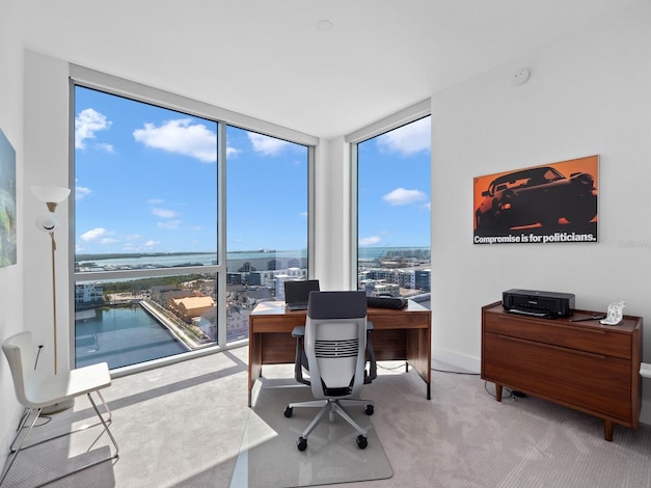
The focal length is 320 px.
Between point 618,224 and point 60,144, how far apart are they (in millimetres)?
4785

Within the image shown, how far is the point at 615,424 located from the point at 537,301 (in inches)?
38.0

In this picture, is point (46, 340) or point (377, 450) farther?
point (46, 340)

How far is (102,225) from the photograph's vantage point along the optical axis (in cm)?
335

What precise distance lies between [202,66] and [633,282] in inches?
161

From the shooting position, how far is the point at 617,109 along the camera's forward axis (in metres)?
2.48

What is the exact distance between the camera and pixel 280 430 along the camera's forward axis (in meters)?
2.35

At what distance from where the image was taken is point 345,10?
239 centimetres

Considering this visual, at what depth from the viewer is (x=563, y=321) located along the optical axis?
92.8 inches

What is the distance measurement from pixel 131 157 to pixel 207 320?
210cm

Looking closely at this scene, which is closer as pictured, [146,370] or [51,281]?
[51,281]

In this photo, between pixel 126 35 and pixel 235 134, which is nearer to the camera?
pixel 126 35

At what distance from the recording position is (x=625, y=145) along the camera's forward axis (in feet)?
8.02

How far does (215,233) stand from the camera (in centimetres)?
416

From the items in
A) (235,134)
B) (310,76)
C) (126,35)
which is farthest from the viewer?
(235,134)

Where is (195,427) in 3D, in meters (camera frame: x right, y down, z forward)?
(-0.97, 1.37, 2.39)

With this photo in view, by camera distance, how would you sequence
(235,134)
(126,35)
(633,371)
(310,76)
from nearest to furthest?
(633,371), (126,35), (310,76), (235,134)

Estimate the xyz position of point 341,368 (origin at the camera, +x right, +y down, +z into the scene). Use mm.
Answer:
(108, 875, 2260)

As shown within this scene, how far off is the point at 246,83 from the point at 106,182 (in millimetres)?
1822

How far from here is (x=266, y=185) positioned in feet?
15.5

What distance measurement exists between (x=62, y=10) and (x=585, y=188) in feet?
14.0

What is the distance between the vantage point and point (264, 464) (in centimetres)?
199

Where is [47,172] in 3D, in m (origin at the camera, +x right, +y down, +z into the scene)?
(-2.51, -0.64, 2.88)
